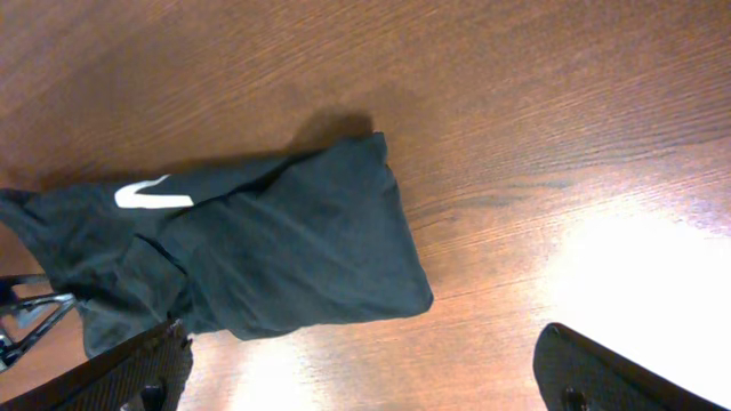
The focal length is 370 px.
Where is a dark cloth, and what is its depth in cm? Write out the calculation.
Position in the image: (278, 258)
Edges: (203, 170), (226, 328)
Size in the image = √((226 − 203)² + (328 − 170)²) = 160 px
Physical size ≈ 16.1 cm
Depth = focal length × physical size ÷ size in the image = 370 × 16.1 ÷ 160 = 37.2 cm
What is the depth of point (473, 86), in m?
0.30
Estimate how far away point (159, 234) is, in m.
0.38
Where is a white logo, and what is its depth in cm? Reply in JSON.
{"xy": [130, 200], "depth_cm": 36.5}
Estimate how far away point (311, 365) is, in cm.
41.5
